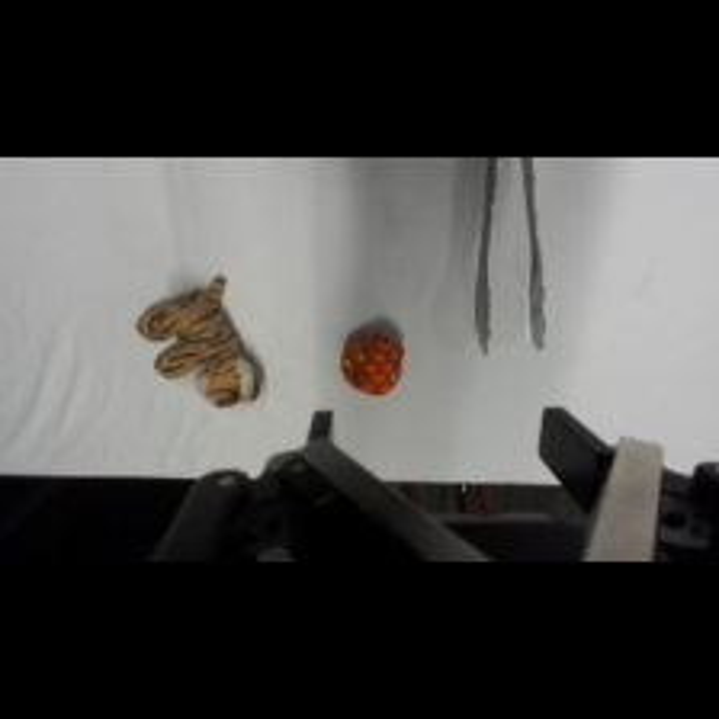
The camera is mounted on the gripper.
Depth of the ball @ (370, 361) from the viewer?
approximately 38.9 cm
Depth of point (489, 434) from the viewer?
approximately 47.4 cm
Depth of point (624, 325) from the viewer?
approximately 41.7 cm
